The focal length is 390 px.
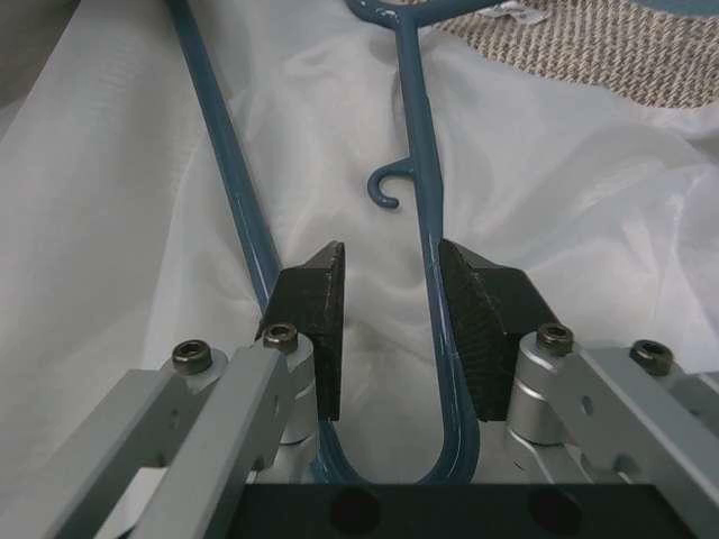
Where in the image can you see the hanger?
(427, 259)

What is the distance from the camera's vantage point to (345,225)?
169mm
